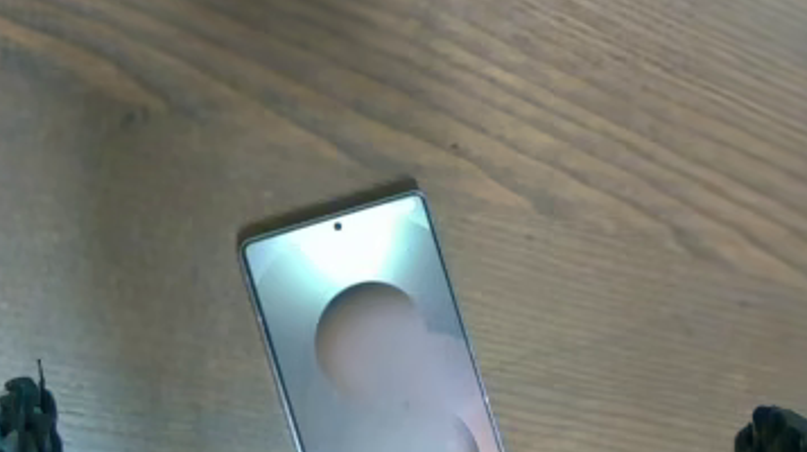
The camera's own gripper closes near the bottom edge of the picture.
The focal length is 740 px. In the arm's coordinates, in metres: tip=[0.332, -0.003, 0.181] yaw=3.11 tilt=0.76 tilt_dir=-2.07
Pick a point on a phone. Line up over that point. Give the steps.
Phone: pixel (371, 355)
Where the gripper would land: (203, 379)
Gap right in the picture ≈ 0.062 m
Gap up in the picture ≈ 0.010 m
Picture right, in the arm's axes = (cos(yaw), sin(yaw)) = (cos(3.11), sin(3.11)) = (-1.000, 0.032)
Picture up, in the arm's axes = (-sin(yaw), cos(yaw)) = (-0.032, -1.000)
Move = gap right * picture right + gap up * picture up = 0.062 * (-1.000, 0.032) + 0.010 * (-0.032, -1.000) = (-0.062, -0.008) m
New position = tip + move = (0.332, -0.003) + (-0.062, -0.008) = (0.270, -0.011) m
Length of the move = sqrt((-0.062)^2 + (-0.008)^2) = 0.063 m
Lined up before moving (within 0.02 m)? 0.063 >= 0.02, so no
